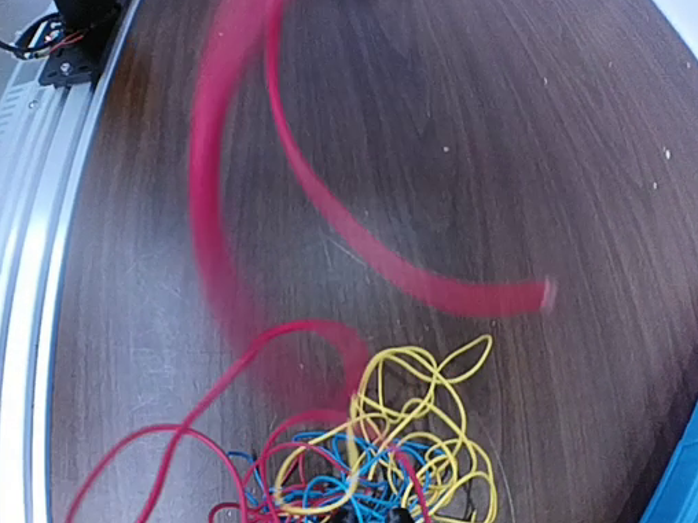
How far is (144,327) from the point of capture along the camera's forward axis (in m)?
0.276

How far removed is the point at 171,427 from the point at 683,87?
62.3 centimetres

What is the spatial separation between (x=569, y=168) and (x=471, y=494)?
0.878 ft

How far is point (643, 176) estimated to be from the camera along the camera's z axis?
359mm

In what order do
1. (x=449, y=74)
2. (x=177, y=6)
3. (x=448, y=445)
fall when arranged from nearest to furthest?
(x=448, y=445) < (x=449, y=74) < (x=177, y=6)

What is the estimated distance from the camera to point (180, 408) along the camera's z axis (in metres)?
0.256

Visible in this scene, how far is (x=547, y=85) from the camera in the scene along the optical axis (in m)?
0.400

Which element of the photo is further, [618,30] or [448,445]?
[618,30]

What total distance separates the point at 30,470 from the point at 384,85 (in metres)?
0.395

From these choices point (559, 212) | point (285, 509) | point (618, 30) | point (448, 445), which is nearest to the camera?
point (285, 509)

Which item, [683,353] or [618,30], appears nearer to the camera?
[683,353]

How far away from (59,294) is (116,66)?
23.3 centimetres

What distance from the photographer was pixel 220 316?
0.283m

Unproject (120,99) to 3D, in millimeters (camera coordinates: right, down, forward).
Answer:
(-202, -144, 362)

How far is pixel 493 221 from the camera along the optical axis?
1.066 ft

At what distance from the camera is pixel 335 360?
0.902 feet

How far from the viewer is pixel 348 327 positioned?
285mm

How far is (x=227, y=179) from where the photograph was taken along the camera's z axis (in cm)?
32.8

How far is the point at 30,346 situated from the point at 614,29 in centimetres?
68.0

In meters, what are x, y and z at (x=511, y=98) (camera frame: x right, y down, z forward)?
(0.145, -0.148, 0.385)

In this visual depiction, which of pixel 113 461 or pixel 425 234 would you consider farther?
pixel 425 234

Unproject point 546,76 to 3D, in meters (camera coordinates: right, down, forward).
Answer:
(0.192, -0.184, 0.406)

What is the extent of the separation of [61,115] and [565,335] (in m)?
0.449
